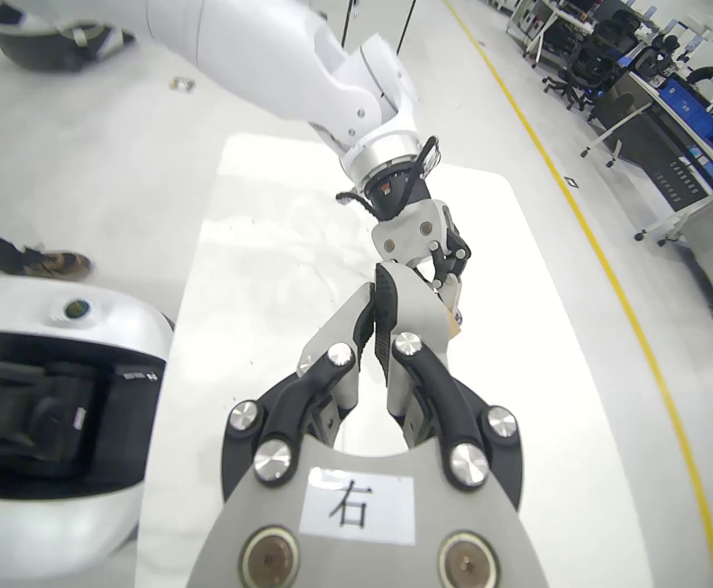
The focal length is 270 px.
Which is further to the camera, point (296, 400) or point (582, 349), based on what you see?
point (582, 349)

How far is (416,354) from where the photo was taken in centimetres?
8.0

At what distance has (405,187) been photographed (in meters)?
0.233

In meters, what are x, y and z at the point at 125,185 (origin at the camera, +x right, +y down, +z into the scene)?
(-1.151, -0.463, 1.193)

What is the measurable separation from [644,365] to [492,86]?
292.9cm

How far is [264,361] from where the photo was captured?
311mm

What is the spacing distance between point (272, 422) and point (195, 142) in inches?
71.73

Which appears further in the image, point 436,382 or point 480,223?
point 480,223

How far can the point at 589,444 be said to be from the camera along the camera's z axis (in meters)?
0.343

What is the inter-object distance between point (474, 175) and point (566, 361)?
402 mm

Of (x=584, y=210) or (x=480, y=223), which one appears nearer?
(x=480, y=223)

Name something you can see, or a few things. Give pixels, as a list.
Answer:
- lock (455, 328)

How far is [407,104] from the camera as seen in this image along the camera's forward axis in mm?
239

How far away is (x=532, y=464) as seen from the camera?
0.316 meters

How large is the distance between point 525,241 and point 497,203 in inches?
3.87

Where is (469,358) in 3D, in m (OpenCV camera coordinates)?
(0.149, 0.108, 0.367)

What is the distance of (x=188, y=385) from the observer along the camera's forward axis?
0.924 feet

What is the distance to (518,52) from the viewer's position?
3676mm
